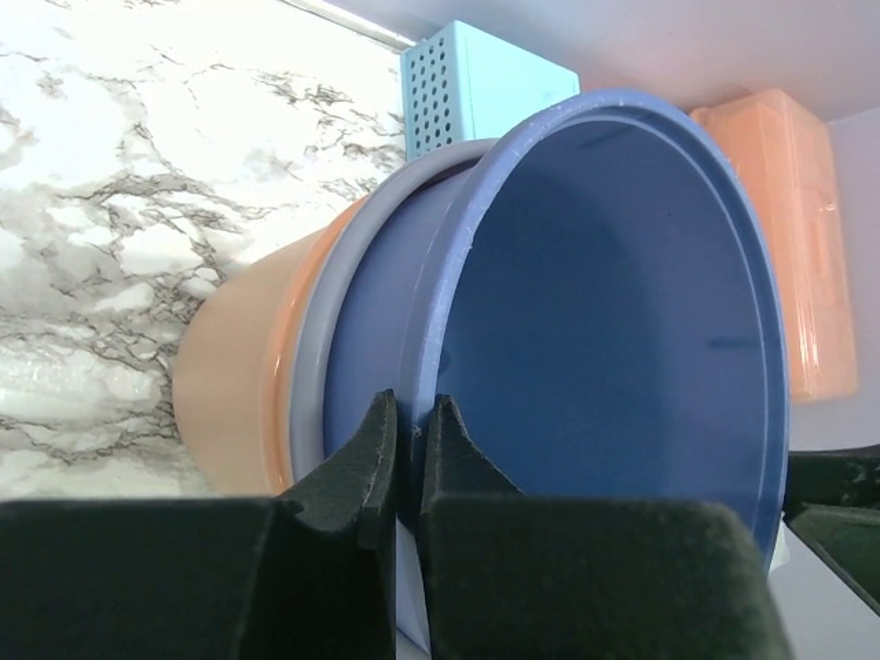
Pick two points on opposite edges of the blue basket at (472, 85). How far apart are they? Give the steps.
Real size ~ 16.6 cm
Edges: (404, 97), (547, 61)
Size in the image = sqrt((547 - 404)**2 + (97 - 61)**2) = 147 px
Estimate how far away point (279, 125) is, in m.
0.487
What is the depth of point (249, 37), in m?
0.477
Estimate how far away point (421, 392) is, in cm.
13.0
